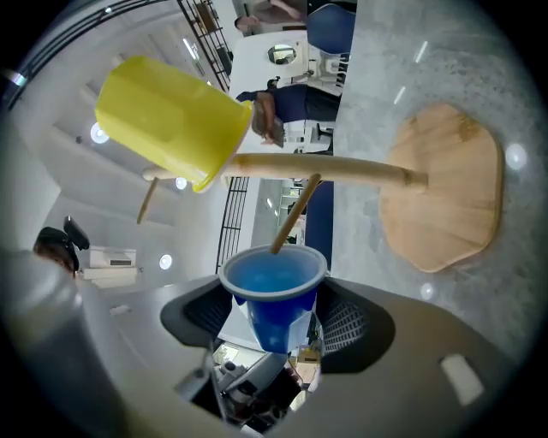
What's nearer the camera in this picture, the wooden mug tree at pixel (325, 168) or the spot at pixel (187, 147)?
The spot at pixel (187, 147).

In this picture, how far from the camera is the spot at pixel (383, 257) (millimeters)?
About 154 mm.

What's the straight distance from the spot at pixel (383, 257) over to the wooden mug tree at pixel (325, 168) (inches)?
About 7 in.

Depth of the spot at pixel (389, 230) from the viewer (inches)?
About 5 in.

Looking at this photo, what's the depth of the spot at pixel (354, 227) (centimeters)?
About 27 cm.

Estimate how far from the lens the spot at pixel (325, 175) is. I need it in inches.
About 4 in.

